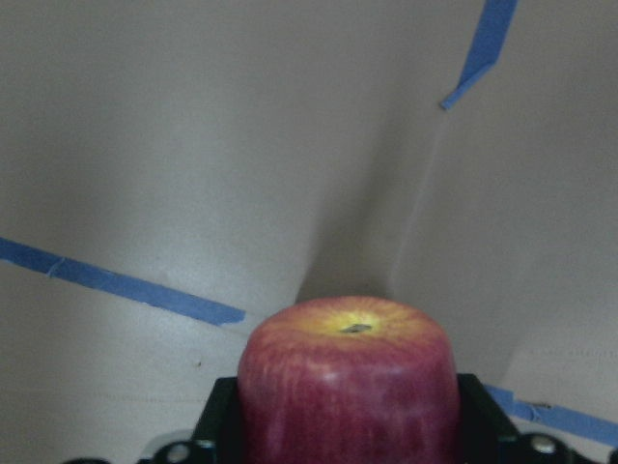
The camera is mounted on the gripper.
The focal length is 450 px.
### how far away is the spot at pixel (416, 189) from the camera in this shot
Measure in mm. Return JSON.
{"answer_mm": 162}

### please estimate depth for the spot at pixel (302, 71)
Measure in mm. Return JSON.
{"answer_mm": 159}

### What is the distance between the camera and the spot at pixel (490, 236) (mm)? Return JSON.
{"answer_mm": 162}

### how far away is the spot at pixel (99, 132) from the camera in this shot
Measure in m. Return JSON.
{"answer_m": 0.172}

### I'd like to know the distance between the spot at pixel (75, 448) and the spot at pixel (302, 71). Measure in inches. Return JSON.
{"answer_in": 7.6}

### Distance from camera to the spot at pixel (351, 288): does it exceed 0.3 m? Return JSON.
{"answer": false}

